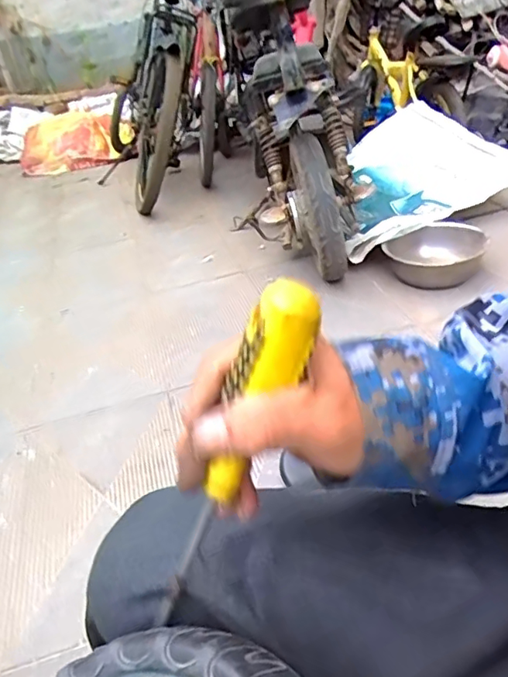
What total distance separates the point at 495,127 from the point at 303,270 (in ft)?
3.733

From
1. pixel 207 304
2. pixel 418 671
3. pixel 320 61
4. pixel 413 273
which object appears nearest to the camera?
pixel 418 671

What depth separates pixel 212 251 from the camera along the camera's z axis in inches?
70.84

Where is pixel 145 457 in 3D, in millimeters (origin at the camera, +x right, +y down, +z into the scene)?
(-195, 214, 963)

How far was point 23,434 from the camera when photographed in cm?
109.4

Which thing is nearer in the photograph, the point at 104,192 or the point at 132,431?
the point at 132,431

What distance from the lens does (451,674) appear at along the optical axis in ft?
0.934

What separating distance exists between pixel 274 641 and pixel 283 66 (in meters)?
1.090

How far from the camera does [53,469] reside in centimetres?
100.8

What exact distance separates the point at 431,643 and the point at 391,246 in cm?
124.8

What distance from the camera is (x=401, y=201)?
70.32 inches

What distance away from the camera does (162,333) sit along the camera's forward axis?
1454 mm

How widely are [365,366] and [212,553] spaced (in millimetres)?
136

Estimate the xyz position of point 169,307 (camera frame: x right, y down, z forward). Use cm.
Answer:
(-23.5, -8.8, 149.5)

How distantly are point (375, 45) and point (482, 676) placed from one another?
107.02 inches

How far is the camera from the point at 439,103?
1985 millimetres

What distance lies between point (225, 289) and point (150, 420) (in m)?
0.587

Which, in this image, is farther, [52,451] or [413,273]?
[413,273]

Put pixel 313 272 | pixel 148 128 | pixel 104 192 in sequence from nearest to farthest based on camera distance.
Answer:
pixel 313 272 → pixel 148 128 → pixel 104 192

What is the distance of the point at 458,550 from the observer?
0.303 m

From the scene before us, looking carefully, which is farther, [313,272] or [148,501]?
[313,272]

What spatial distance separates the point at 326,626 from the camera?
293 mm

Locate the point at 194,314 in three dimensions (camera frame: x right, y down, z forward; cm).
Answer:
(-16.7, -6.7, 150.9)
